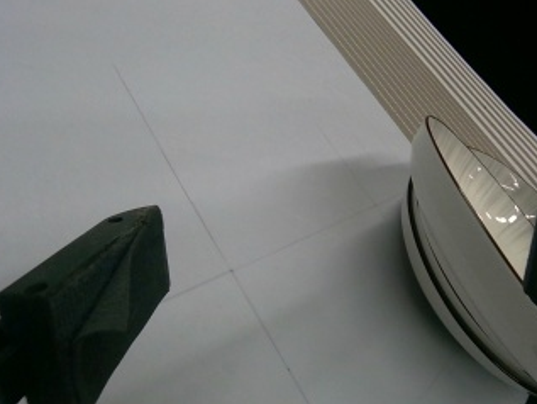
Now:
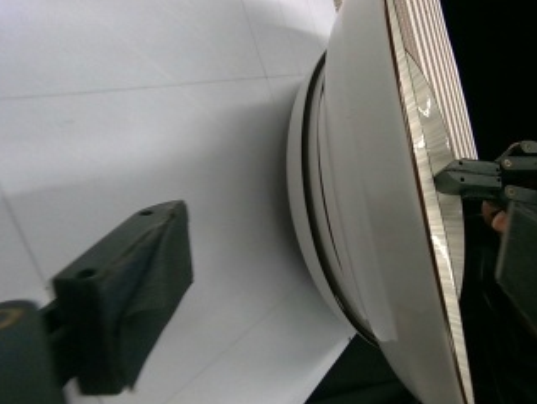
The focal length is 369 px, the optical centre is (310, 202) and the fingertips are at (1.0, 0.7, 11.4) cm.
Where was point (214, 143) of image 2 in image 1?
[356, 260]
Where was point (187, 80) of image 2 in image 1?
[328, 225]
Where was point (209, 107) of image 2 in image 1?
[345, 237]
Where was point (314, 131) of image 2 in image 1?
[422, 229]
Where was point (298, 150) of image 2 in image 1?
[415, 246]
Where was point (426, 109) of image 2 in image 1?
[517, 183]
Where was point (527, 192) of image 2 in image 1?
out of view
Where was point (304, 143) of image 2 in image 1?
[417, 240]
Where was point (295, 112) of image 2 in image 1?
[405, 221]
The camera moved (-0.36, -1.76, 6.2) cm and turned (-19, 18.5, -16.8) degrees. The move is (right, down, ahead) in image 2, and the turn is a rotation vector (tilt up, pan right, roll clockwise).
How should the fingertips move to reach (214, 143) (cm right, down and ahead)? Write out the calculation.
Match in image 1: (356, 260)
Lens distortion: small
Corrected for the turn = (356, 260) rotated by (19, -18.5, 16.8) degrees = (235, 130)
Shift in x = 235 − 214 = 21 px
Pixels from centre = 235 − 310 = -75 px
Depth = (focal length × move right − pixels from centre × move ahead) ÷ shift = (369 × (-0.36) − (-75) × 6.2) ÷ 21 = (-132.84 − (-465)) ÷ 21 = 332.16 ÷ 21 = 15.8 cm
Right of the camera = (x − centre x) × depth ÷ focal length = (214 − 310) × 15.8 ÷ 369 = -4.1 cm
Down from the camera = (y − centre y) × depth ÷ focal length = (143 − 202) × 15.8 ÷ 369 = -2.5 cm
Offset = (right, down, depth) − fingertips = (-4.1, -2.5, 15.8) − (1.0, 0.7, 11.4) = (-5.1, -3.2, 4.4) cm
Between the fingers? no
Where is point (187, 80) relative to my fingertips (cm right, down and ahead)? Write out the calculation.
Match in image 1: (328, 225)
Lens distortion: small
Corrected for the turn = (328, 225) rotated by (19, -18.5, 16.8) degrees = (216, 85)
Shift in x = 216 − 187 = 29 px
Pixels from centre = 216 − 310 = -94 px
Depth = (focal length × move right − pixels from centre × move ahead) ÷ shift = (369 × (-0.36) − (-94) × 6.2) ÷ 29 = (-132.84 − (-582.8)) ÷ 29 = 449.96 ÷ 29 = 15.5 cm
Right of the camera = (x − centre x) × depth ÷ focal length = (187 − 310) × 15.5 ÷ 369 = -5.2 cm
Down from the camera = (y − centre y) × depth ÷ focal length = (80 − 202) × 15.5 ÷ 369 = -5.1 cm
Offset = (right, down, depth) − fingertips = (-5.2, -5.1, 15.5) − (1.0, 0.7, 11.4) = (-6.2, -5.8, 4.1) cm
Between the fingers? no
